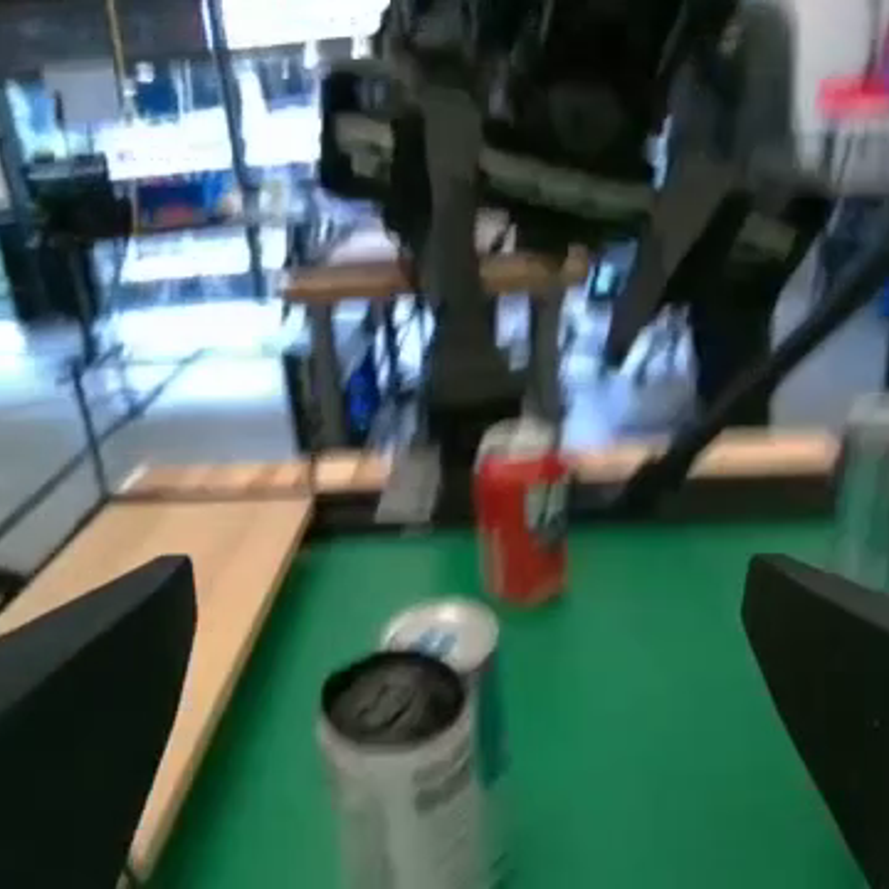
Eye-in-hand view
By the rule that equal-sized things look smaller with distance, which of two equal-sized objects at these positions would seem smallest, the red can at <519, 472> or the silver can at <398, 702>?
the red can

Going from the bottom of the image toward the top, which do you get to later: the red can at <519, 472> or the silver can at <398, 702>?
the red can

